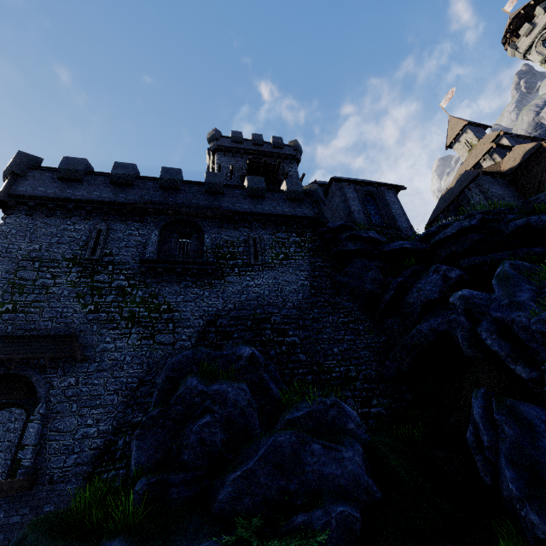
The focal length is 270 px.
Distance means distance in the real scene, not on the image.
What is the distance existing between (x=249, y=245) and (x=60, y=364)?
11.5 m

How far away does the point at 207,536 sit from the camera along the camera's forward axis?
21.1ft

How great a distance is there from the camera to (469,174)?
2472 centimetres

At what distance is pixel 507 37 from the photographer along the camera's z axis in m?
49.9

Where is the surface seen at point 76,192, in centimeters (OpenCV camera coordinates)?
(-1230, -504, 1708)

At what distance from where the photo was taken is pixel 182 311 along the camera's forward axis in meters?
14.7

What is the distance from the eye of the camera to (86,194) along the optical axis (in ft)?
56.3

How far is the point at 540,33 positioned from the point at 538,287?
61341 millimetres

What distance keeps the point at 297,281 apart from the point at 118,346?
10400mm

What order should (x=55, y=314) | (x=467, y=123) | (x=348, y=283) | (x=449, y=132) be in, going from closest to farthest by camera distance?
(x=55, y=314) < (x=348, y=283) < (x=467, y=123) < (x=449, y=132)

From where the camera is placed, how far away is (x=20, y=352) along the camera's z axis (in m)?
11.6

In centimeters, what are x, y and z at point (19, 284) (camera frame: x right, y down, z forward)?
(-1278, 58, 1375)

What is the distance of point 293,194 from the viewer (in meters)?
20.7

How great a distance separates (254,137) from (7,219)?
25.6 m

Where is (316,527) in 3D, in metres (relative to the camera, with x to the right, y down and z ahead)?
(1.01, 5.98, 6.41)

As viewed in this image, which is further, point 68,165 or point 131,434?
point 68,165

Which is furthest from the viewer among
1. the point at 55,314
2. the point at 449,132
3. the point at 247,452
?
the point at 449,132

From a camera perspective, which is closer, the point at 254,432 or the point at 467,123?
the point at 254,432

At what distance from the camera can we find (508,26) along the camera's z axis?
4791 cm

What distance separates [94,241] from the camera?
15.8 meters

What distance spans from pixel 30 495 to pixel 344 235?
19.2 metres

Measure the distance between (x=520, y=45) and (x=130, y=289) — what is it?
70.9 meters

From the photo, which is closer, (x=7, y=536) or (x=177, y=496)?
(x=177, y=496)
